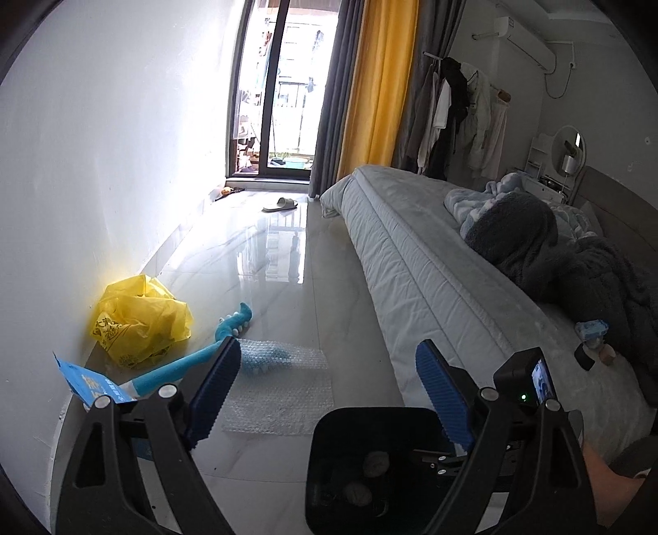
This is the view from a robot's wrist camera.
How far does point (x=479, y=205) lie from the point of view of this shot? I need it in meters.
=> About 0.494 meters.
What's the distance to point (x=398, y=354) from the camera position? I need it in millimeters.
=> About 505 millimeters.
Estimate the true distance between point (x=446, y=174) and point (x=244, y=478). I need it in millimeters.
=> About 2171 millimeters.
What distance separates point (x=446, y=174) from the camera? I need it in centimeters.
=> About 176.0 centimeters.
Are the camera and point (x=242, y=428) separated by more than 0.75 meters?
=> No.
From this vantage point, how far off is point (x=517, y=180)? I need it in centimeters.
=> About 63.0 centimeters.
